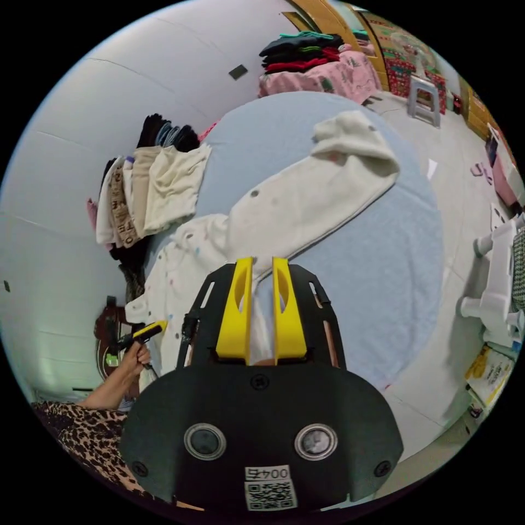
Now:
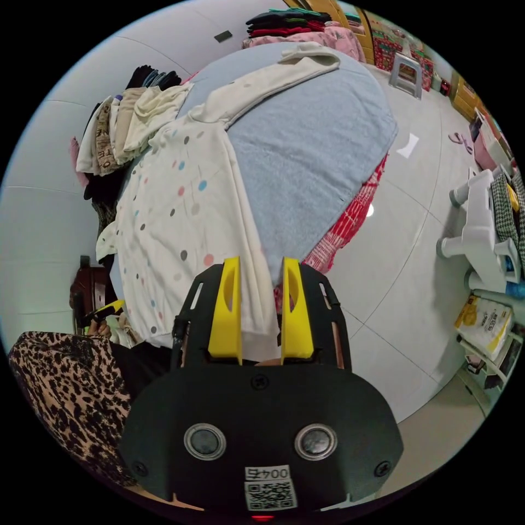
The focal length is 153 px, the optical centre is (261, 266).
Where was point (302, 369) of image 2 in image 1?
on the gripper
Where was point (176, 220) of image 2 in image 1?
hidden
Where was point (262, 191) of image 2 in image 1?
hidden
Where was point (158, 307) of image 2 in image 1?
hidden
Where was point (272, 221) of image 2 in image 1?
hidden
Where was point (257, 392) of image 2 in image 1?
on the gripper
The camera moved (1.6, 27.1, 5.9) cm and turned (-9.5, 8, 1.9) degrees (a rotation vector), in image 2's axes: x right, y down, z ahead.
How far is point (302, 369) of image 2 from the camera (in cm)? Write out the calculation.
In image 1: it moves with the camera, so can't triangulate
Depth by eye ≈ 4.8 cm
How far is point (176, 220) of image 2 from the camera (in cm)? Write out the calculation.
In image 1: hidden, so can't triangulate
Depth by eye ≈ 28.8 cm
